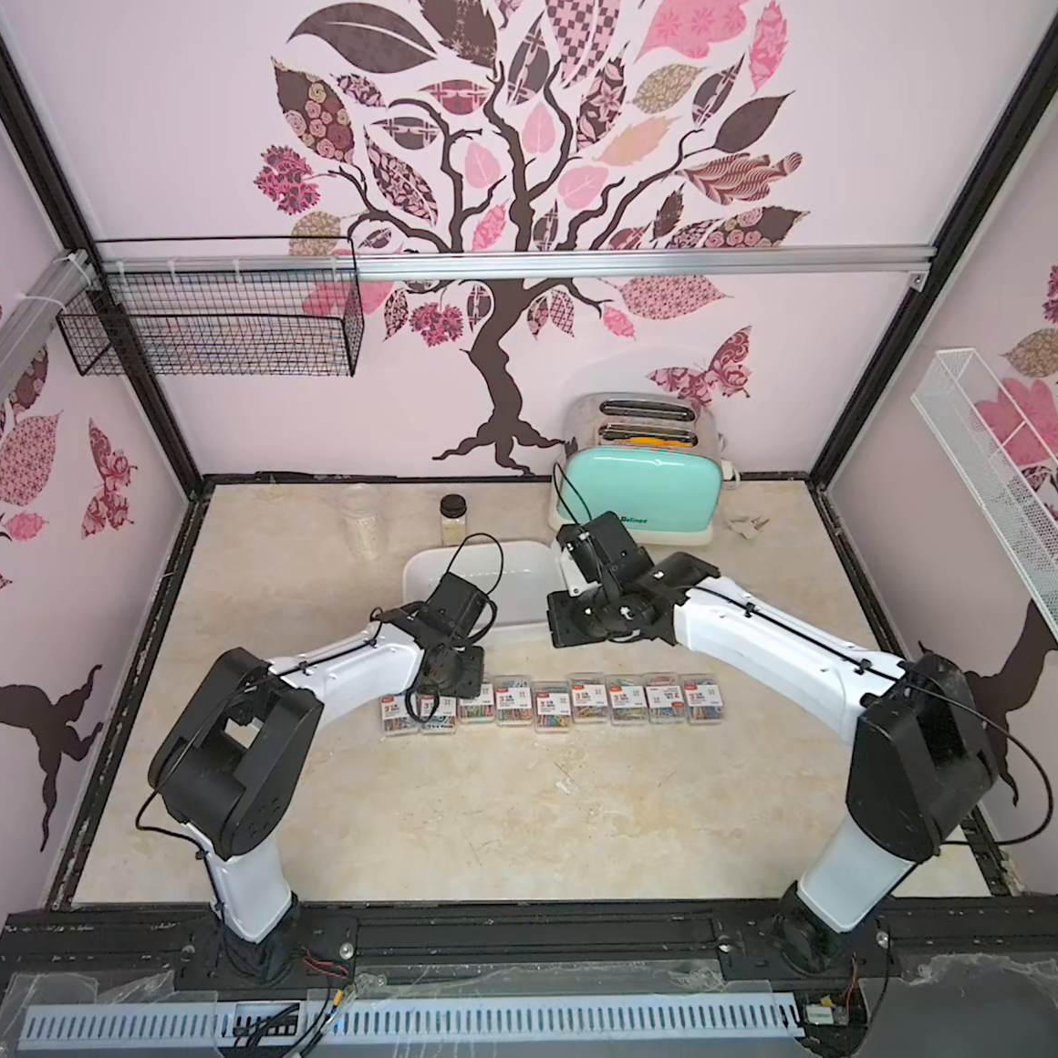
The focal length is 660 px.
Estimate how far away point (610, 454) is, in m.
1.061
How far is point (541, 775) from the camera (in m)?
0.889
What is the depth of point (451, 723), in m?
0.915
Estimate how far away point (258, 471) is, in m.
1.272
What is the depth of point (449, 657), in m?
0.728
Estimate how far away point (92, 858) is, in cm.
82.4
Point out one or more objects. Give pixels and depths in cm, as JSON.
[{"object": "paper clip box", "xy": [443, 719], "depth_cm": 91.8}, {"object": "paper clip box", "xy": [666, 696], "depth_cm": 93.2}, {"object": "paper clip box", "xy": [513, 694], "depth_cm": 93.3}, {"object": "paper clip box side-left", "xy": [553, 703], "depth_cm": 92.1}, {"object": "paper clip box", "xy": [589, 690], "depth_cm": 93.6}, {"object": "paper clip box", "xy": [705, 703], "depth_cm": 92.5}]
